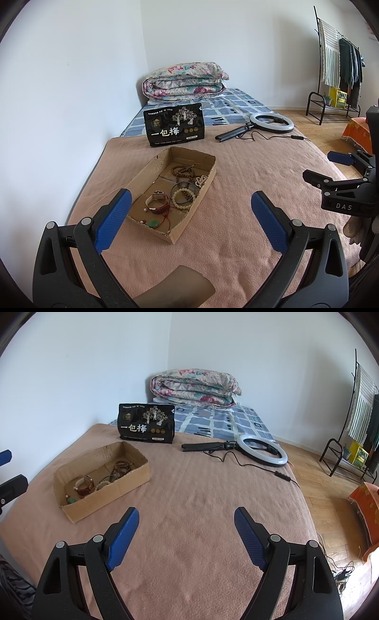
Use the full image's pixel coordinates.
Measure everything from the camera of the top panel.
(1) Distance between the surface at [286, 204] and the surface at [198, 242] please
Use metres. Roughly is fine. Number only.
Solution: 0.24
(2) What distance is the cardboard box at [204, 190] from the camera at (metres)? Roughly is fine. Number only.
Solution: 0.34
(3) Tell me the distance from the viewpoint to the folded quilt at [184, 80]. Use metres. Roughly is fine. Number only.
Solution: 1.13
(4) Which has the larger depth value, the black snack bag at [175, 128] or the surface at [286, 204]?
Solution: black snack bag at [175, 128]
